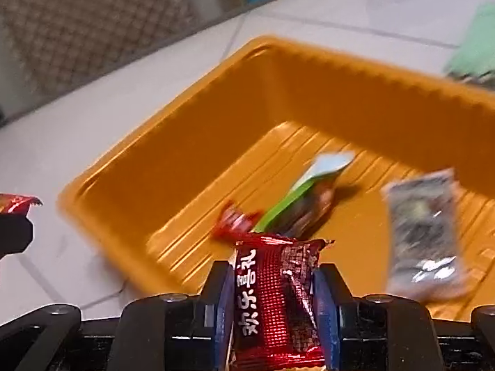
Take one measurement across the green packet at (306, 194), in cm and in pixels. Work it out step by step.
True size ≈ 3.1 cm
Opposite edges: (294, 183), (328, 214)
Apparent size = √((328 − 294)² + (214 − 183)²) = 46 px
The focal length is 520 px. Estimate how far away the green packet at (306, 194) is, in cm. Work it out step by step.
Distance from the camera = focal length × true size / apparent size = 520 × 3.1 / 46 = 35.0 cm
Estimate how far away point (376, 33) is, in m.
0.512
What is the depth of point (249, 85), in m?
0.417
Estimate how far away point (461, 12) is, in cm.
49.9
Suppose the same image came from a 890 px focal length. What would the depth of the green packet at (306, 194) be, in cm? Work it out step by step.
Distance from the camera = focal length × true size / apparent size = 890 × 3.1 / 46 = 60.0 cm
